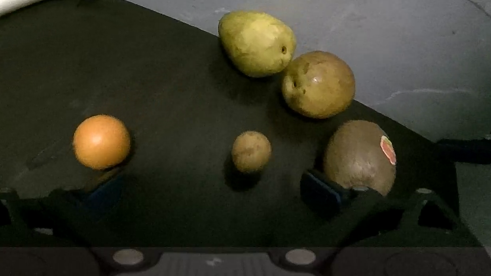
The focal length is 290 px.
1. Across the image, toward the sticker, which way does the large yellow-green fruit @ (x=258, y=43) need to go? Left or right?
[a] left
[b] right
[b]
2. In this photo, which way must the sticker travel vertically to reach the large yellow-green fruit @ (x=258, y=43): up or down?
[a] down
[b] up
[b]
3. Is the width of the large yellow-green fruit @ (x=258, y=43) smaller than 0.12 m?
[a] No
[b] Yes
[b]
